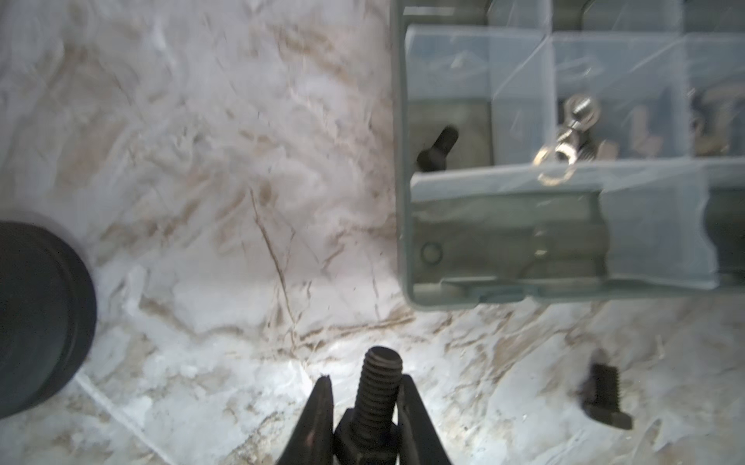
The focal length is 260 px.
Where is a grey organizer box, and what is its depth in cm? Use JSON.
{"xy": [637, 226], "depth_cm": 16.0}
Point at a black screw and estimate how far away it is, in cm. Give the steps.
Pixel: (376, 391)
Opposite edges: (357, 393), (396, 401)
Size in pixels = √((396 - 357)² + (401 - 393)²) = 40 px
Actual size ≈ 1.3 cm
Distance from the camera = focal length × actual size / size in pixels = 260 × 1.3 / 40 = 8.4 cm
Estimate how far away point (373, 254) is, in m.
0.180
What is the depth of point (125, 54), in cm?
17.9
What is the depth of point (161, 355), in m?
0.170
